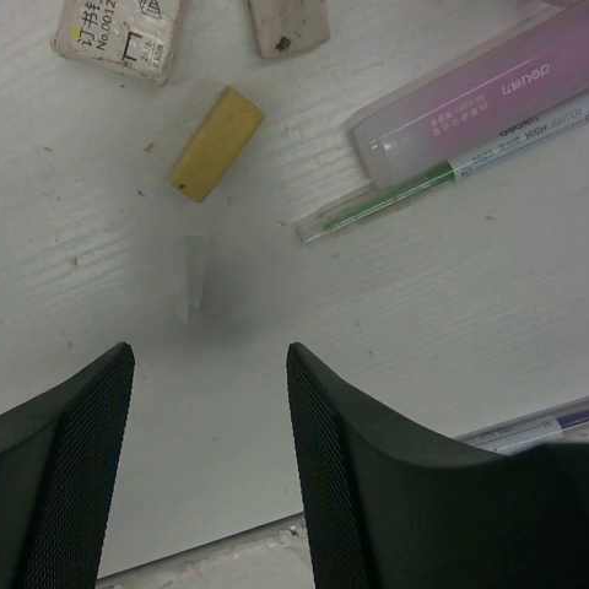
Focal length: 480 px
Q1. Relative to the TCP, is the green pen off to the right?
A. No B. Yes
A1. B. Yes

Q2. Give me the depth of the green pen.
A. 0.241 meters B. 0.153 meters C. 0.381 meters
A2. B. 0.153 meters

